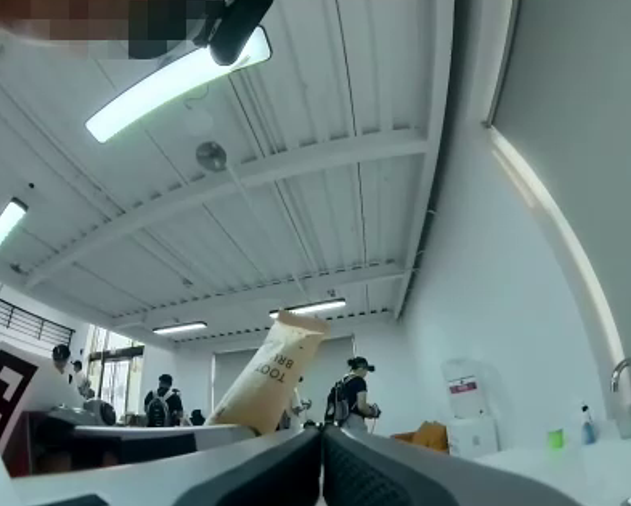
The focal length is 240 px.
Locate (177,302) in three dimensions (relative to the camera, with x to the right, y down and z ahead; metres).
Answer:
(-2.400, 0.777, 3.815)

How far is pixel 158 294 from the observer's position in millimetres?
3525

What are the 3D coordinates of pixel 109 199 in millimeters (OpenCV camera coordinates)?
(-1981, -610, 2006)

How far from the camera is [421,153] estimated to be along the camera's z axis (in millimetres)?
1936

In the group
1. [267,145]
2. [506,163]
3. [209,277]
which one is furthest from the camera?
[209,277]

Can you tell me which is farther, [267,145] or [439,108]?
[267,145]

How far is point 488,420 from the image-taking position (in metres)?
1.210

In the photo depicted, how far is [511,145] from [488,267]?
0.796 meters

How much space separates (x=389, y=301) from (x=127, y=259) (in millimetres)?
4376

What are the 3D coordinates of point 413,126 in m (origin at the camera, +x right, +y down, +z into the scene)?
(0.758, -1.035, 1.824)

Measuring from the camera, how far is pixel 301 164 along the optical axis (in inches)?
73.11

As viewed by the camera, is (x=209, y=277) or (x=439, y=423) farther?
(x=209, y=277)

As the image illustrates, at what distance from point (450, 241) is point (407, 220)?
0.721 meters

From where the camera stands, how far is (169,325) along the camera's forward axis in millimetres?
3965

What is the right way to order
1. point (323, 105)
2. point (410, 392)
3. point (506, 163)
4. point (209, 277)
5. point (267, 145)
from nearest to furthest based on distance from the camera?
point (506, 163), point (323, 105), point (267, 145), point (209, 277), point (410, 392)

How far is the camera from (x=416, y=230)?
2558 millimetres

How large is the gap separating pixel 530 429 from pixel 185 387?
5.748 metres

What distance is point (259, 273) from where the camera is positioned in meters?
3.389

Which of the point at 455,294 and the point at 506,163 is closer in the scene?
the point at 506,163

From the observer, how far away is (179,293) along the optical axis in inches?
140.64

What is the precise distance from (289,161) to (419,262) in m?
2.191

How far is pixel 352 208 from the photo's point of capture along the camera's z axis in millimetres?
2529

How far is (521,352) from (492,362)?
0.387 meters
